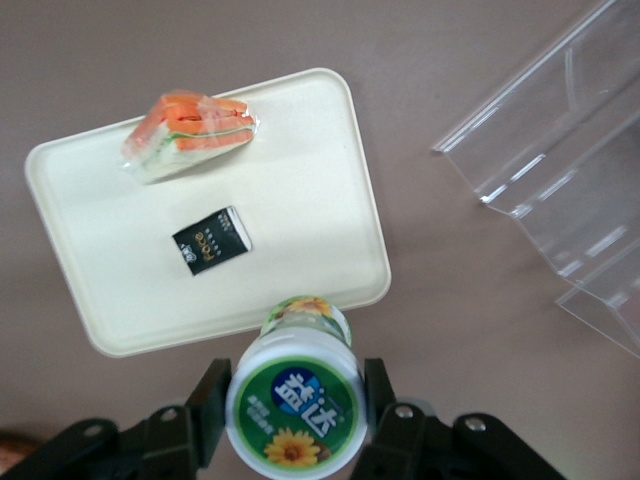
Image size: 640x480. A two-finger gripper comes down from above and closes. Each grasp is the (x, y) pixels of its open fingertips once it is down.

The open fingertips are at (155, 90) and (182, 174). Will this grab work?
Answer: Yes

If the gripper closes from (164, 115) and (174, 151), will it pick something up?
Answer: No

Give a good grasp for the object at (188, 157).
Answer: [[146, 98], [192, 172]]

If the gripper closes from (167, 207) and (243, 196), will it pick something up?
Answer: No

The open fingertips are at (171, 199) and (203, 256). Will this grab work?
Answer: No

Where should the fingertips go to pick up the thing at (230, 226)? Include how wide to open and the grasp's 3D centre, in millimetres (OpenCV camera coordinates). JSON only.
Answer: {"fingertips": [[201, 209], [230, 267]], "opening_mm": 74, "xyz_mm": [-125, -2, 444]}

